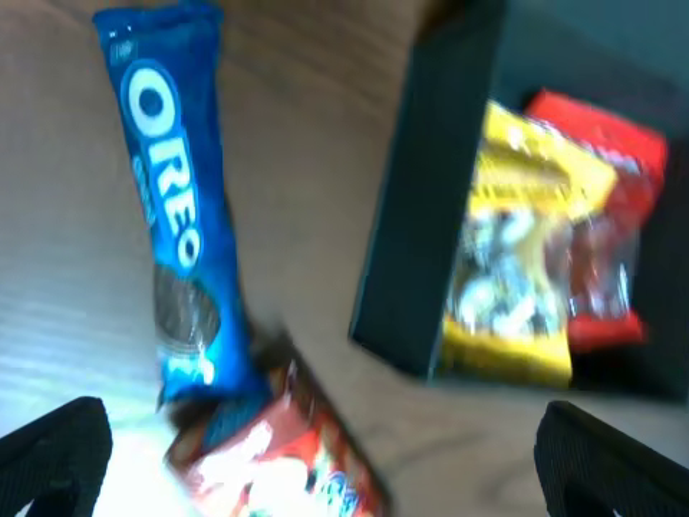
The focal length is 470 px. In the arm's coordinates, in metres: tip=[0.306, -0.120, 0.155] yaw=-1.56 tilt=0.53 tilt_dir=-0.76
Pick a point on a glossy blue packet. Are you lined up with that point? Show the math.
Glossy blue packet: pixel (161, 42)
Spot straight below the gripper: (212, 312)
Error right in the picture: about -0.020 m
Error up in the picture: about 0.115 m
Picture right, in the arm's axes = (cos(yaw), sin(yaw)) = (cos(-1.56), sin(-1.56)) = (0.011, -1.000)
Picture up, in the arm's axes = (-sin(yaw), cos(yaw)) = (1.000, 0.011)
Move = error right * picture right + error up * picture up = -0.020 * (0.011, -1.000) + 0.115 * (1.000, 0.011) = (0.115, 0.021) m
New position = tip + move = (0.306, -0.120) + (0.115, 0.021) = (0.421, -0.099) m
Length of the move = sqrt(0.115^2 + 0.021^2) = 0.117 m
Lined up (within 0.02 m)? 0.117 >= 0.02, so no
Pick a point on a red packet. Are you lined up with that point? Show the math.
Red packet: pixel (623, 142)
Spot straight below the gripper: (212, 312)
Error right in the picture: about 0.258 m
Error up in the picture: about 0.093 m
Picture right, in the arm's axes = (cos(yaw), sin(yaw)) = (cos(-1.56), sin(-1.56)) = (0.011, -1.000)
Picture up, in the arm's axes = (-sin(yaw), cos(yaw)) = (1.000, 0.011)
Move = error right * picture right + error up * picture up = 0.258 * (0.011, -1.000) + 0.093 * (1.000, 0.011) = (0.096, -0.257) m
New position = tip + move = (0.306, -0.120) + (0.096, -0.257) = (0.402, -0.377) m
Length of the move = sqrt(0.096^2 + (-0.257)^2) = 0.274 m
Lined up (within 0.02 m)? 0.274 >= 0.02, so no
